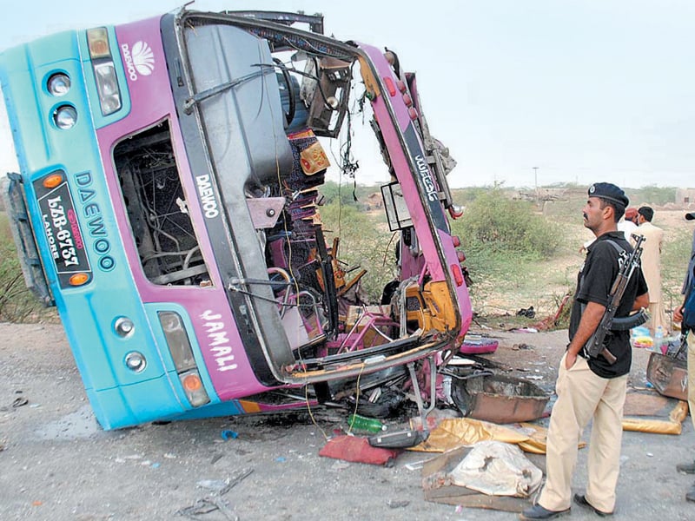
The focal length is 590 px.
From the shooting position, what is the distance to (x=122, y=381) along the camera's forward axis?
3201mm

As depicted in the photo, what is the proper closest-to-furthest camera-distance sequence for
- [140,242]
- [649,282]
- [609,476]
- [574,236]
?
1. [609,476]
2. [140,242]
3. [649,282]
4. [574,236]

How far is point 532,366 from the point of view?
5695 millimetres

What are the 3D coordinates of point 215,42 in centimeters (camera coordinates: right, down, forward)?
(-74, -123, 331)

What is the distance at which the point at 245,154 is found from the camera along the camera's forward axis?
10.8ft

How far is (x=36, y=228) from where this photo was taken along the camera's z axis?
3131 millimetres

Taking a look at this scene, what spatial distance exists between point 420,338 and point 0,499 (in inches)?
101

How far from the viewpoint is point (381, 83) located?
3758mm

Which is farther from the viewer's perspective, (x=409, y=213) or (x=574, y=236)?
(x=574, y=236)

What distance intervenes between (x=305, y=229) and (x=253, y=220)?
4.97 feet

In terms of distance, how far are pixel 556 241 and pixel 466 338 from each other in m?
10.6

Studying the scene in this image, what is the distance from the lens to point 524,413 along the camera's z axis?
4.00 metres

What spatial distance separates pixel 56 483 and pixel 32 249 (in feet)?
4.33

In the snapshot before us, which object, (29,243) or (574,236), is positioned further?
(574,236)

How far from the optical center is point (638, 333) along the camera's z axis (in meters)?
6.80

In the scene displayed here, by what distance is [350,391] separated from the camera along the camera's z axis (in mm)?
3855

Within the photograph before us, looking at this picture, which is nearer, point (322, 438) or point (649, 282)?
point (322, 438)

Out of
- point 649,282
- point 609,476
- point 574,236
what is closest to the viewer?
point 609,476

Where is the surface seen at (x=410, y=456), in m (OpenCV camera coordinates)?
(0.39, 1.20, 3.60)

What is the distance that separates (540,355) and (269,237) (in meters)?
3.36

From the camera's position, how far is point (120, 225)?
3139 millimetres

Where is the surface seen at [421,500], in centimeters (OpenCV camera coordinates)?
(39, 126, 307)

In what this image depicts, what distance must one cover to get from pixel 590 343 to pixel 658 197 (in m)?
35.5
